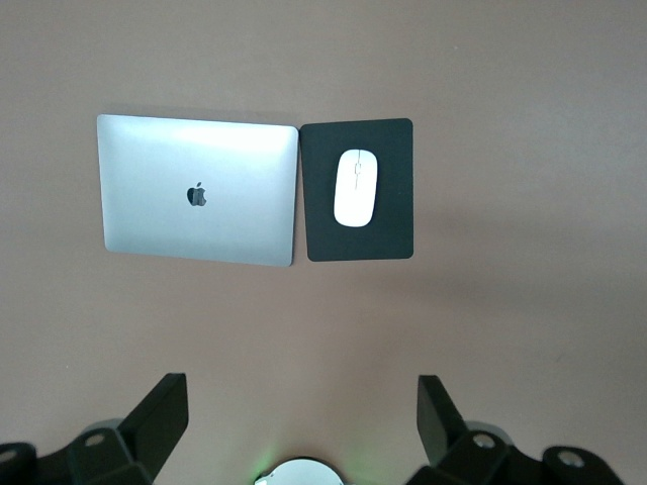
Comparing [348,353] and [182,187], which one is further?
[348,353]

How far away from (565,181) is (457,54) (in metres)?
0.24

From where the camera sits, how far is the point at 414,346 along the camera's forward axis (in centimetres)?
64.2

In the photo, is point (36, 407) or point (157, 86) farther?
point (36, 407)

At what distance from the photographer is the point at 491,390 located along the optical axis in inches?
25.70

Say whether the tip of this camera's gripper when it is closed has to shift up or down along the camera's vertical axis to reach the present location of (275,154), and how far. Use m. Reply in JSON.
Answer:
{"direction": "up", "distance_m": 0.198}

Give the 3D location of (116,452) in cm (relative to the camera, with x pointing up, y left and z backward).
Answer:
(-5.2, 5.4, -9.9)

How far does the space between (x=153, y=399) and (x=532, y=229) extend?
1.950 feet

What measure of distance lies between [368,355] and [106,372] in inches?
18.17

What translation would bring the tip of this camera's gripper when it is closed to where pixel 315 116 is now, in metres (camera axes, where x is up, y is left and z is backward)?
(0.251, 0.005, -0.404)

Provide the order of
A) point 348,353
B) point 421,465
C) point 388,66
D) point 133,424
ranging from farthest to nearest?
1. point 421,465
2. point 348,353
3. point 388,66
4. point 133,424

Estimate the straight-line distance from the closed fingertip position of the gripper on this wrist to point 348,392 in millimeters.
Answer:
540

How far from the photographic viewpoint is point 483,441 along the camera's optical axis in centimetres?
10.4

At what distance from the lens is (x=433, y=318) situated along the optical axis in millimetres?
630

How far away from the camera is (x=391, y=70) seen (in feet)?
1.80

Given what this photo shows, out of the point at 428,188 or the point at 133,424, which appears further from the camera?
the point at 428,188

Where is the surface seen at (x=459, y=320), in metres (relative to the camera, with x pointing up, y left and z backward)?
(-0.119, -0.213, -0.628)

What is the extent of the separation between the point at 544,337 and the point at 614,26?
45.5cm

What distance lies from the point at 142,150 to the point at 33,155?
180 mm

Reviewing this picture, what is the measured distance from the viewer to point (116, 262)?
638 millimetres

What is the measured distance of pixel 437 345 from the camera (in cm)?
63.9

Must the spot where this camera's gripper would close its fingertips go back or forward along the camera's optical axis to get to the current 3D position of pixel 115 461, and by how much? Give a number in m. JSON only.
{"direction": "back", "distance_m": 0.070}

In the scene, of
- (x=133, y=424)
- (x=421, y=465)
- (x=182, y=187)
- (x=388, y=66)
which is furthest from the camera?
(x=421, y=465)

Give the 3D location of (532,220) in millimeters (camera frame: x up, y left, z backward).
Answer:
(39, -309, -585)

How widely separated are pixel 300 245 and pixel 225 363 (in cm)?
24.8

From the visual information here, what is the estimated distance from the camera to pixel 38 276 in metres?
0.65

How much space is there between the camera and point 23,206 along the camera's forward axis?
625mm
